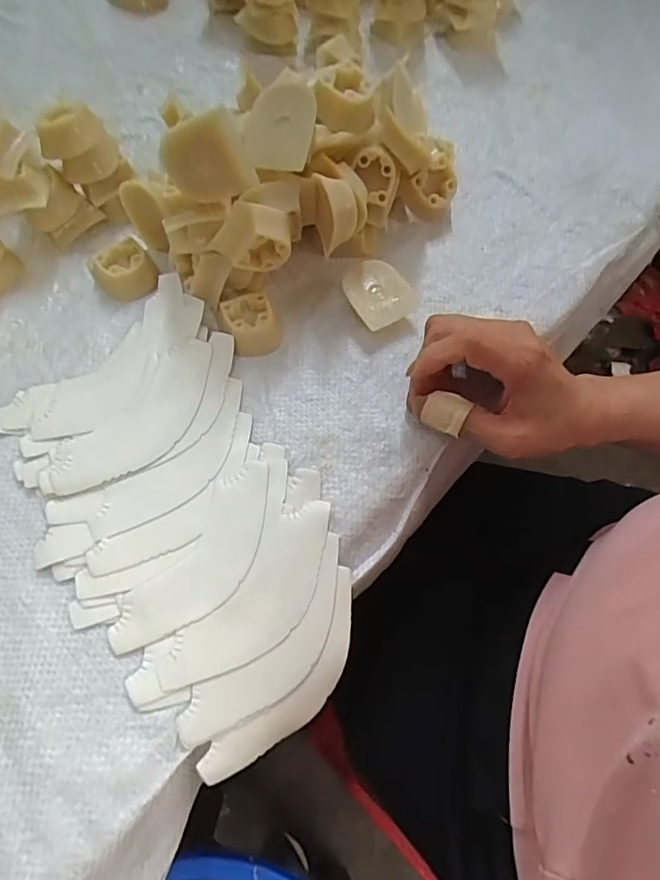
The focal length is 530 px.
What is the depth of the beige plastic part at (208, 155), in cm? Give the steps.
Edge pixels: (188, 118), (222, 201)
True size: about 4.6 cm
Size in pixels = sqrt((222 - 188)^2 + (201 - 118)^2) = 90 px
Depth = focal length * true size / size in pixels = 530 * 4.6 / 90 = 27.1 cm
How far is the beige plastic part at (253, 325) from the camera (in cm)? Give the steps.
Edge pixels: (240, 295), (260, 356)
True size: about 4.1 cm
Size in pixels = sqrt((260 - 240)^2 + (356 - 295)^2) = 64 px
Depth = focal length * true size / size in pixels = 530 * 4.1 / 64 = 34.0 cm
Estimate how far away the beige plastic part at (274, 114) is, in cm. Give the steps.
Edge pixels: (285, 69), (285, 171)
True size: about 5.6 cm
Size in pixels = 171 - 69 = 102 px
Depth = focal length * true size / size in pixels = 530 * 5.6 / 102 = 29.1 cm
